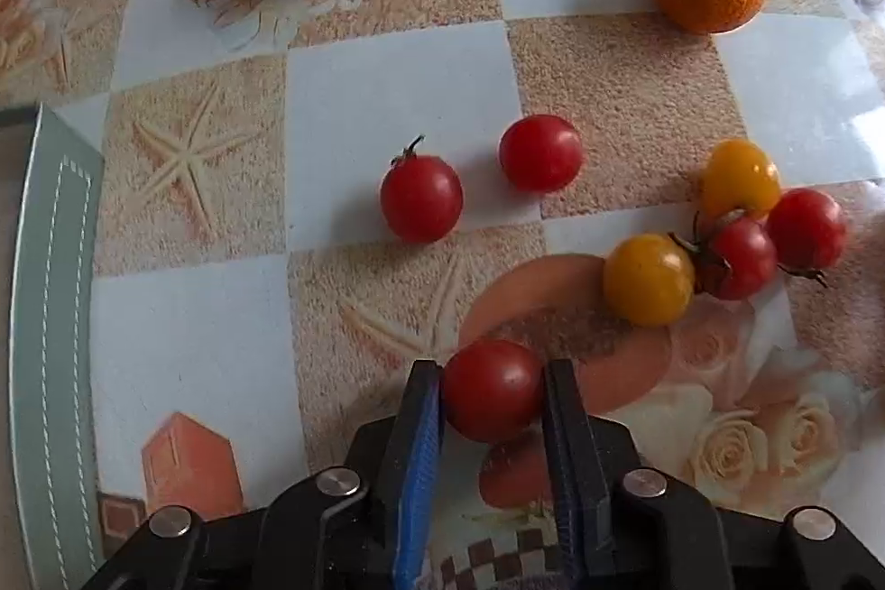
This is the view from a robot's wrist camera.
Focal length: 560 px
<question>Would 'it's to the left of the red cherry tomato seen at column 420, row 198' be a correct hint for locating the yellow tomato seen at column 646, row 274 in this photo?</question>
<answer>no</answer>
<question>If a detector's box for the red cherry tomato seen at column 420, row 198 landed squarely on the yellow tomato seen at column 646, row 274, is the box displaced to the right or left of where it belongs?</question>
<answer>right</answer>
